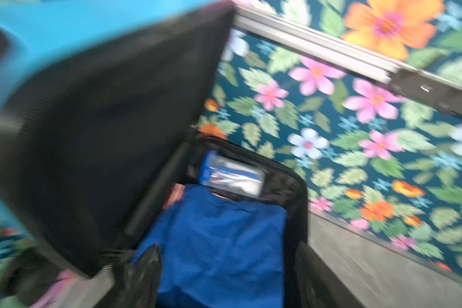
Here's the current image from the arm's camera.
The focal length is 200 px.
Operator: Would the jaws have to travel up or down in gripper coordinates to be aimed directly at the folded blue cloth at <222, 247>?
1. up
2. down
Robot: 2
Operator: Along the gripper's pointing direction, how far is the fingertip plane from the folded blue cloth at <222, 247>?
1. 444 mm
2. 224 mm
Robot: 2
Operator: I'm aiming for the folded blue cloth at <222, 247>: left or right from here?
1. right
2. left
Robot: 2
